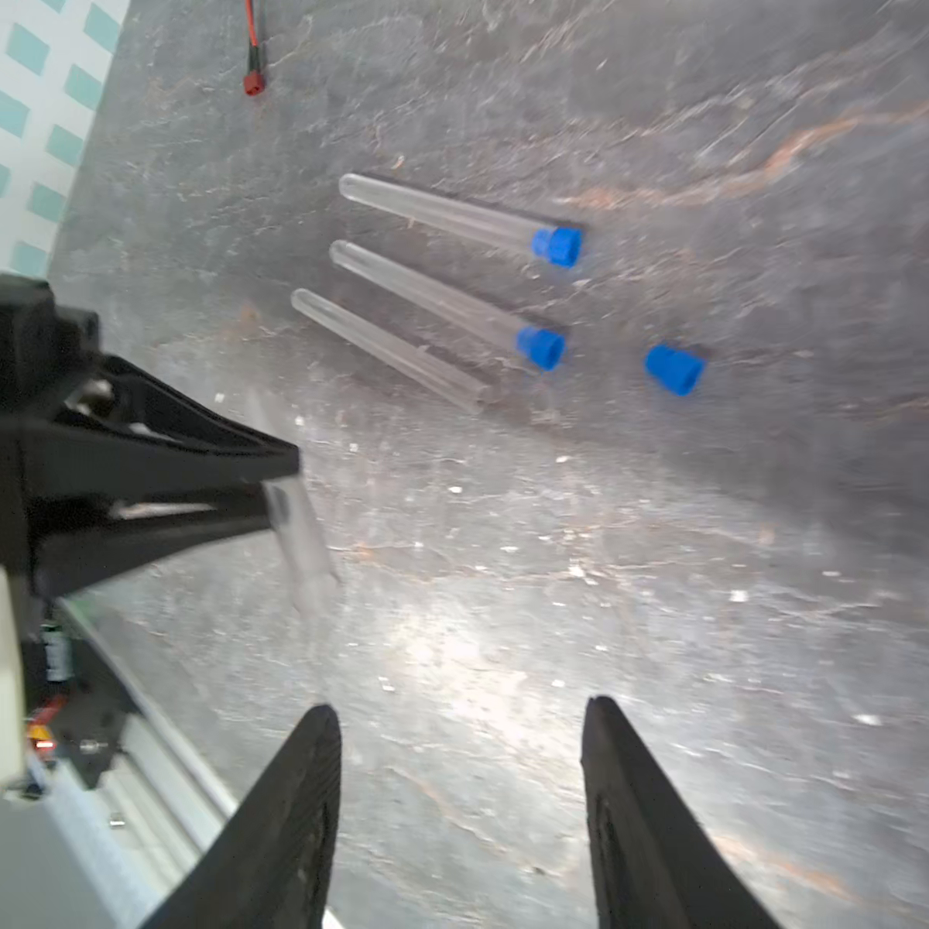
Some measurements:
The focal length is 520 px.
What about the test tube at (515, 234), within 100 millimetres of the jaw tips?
no
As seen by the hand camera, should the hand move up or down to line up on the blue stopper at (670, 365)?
Direction: up.
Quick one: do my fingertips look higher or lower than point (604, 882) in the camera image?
The fingertips are higher in the camera image.
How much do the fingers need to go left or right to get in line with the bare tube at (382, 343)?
I'd say 45 millimetres left.
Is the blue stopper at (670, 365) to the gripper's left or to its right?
Easy: right.
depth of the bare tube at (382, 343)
Estimated at 300 millimetres.
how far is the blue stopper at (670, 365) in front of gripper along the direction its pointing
Looks like 149 millimetres.
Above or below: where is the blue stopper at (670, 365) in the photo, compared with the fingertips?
The blue stopper at (670, 365) appears above the fingertips in the photo.
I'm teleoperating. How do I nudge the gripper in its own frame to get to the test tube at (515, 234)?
Move the gripper 29 millimetres right, 61 millimetres up and 224 millimetres forward.
